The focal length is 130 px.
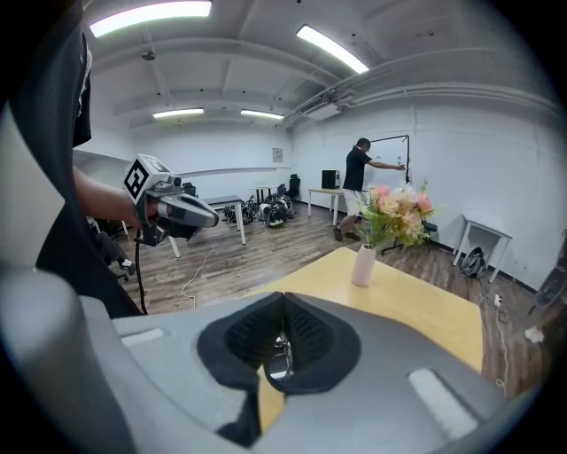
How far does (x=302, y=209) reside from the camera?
445.6 centimetres

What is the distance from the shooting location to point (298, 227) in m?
3.017

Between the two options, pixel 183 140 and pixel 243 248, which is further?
pixel 183 140

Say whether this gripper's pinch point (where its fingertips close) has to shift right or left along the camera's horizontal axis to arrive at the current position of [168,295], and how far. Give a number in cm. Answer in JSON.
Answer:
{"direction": "left", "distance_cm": 129.0}

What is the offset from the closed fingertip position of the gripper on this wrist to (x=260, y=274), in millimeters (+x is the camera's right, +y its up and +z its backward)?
(-302, -528, -1459)

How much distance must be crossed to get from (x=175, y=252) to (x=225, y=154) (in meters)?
3.733

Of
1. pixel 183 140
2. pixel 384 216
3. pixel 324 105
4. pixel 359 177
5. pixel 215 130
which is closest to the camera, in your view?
pixel 384 216

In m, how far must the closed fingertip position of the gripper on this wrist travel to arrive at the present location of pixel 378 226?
0.284

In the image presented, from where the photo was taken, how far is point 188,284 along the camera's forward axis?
1312mm

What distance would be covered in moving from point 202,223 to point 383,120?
4044mm

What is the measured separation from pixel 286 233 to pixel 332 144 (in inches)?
126.66

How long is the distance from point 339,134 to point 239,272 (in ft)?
14.340

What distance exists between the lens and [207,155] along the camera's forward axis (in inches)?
149.45

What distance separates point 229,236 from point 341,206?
322.9 centimetres

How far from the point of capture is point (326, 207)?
174.60 inches

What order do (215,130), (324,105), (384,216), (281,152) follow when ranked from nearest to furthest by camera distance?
(384,216) → (324,105) → (215,130) → (281,152)

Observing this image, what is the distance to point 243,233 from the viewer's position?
2186 mm

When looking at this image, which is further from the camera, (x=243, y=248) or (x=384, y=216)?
(x=243, y=248)

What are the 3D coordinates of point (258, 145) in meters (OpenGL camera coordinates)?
(-1.026, 3.077, -4.551)

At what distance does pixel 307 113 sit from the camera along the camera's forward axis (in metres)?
3.171

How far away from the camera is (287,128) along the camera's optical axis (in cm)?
489.2

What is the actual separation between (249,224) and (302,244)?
1513mm

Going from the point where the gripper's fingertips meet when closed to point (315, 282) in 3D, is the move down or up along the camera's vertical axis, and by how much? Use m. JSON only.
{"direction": "down", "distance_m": 0.127}

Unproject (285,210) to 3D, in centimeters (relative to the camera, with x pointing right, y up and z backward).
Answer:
(1.0, 40.9, -330.4)

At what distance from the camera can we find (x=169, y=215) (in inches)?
7.20

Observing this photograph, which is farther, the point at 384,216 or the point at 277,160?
the point at 277,160

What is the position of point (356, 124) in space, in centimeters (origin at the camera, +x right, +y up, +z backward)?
(191.9, 275.9, -281.7)
